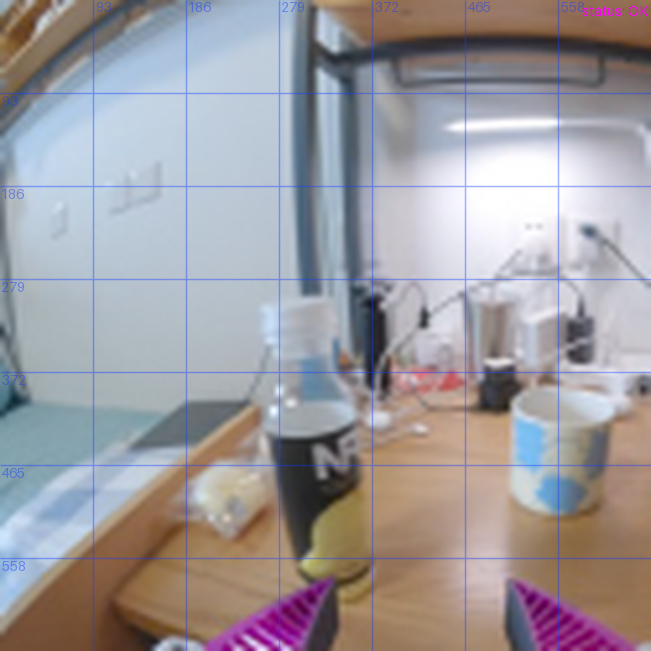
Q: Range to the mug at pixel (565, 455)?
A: 12.2 inches
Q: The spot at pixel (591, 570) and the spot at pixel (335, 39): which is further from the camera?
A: the spot at pixel (335, 39)
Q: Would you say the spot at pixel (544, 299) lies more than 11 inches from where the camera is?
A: yep
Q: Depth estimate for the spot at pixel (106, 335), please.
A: 41.0 inches
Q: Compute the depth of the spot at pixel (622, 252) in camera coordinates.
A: 23.1 inches
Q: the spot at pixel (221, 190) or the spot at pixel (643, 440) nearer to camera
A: the spot at pixel (643, 440)
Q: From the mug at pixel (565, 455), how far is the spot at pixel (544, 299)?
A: 15.5 inches
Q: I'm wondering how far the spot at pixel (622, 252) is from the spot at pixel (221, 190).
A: 28.5 inches
